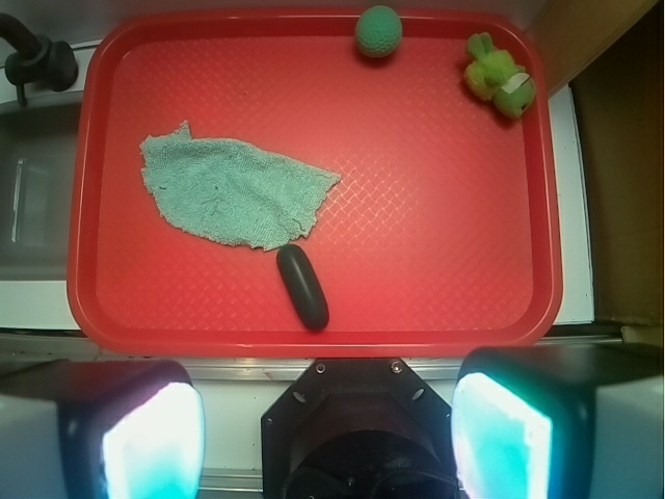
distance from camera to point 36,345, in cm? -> The z-distance from the camera to point 36,345 is 29.0 cm.
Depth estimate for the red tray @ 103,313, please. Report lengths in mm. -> The red tray @ 103,313 lies at roughly 285 mm from the camera.
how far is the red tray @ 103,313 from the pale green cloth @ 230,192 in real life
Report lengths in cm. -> Taking depth into account, the pale green cloth @ 230,192 and the red tray @ 103,313 are 15.0 cm apart.
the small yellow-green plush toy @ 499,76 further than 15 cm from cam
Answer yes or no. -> Yes
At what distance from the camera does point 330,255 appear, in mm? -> The distance between the lens and point 330,255 is 287 mm.
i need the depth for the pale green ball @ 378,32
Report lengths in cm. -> The range from the camera to the pale green ball @ 378,32 is 28.1 cm.
